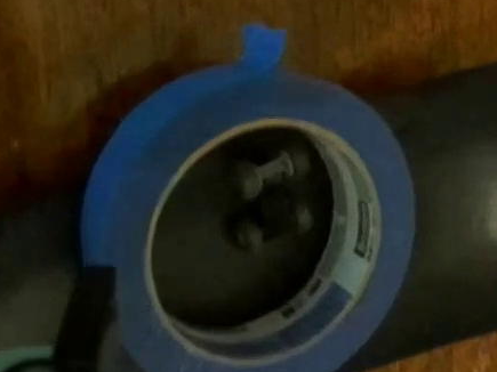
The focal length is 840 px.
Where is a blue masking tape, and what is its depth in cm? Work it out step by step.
Pixel: (230, 98)
Opposite edges: (127, 348), (368, 108)
Apparent span = sqrt((368 - 127)**2 + (348 - 108)**2) = 340 px
Physical span ~ 10.5 cm
Depth = focal length * physical span / apparent span = 840 * 10.5 / 340 = 25.9 cm
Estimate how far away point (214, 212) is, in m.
0.281
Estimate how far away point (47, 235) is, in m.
0.255
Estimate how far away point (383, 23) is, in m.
0.307
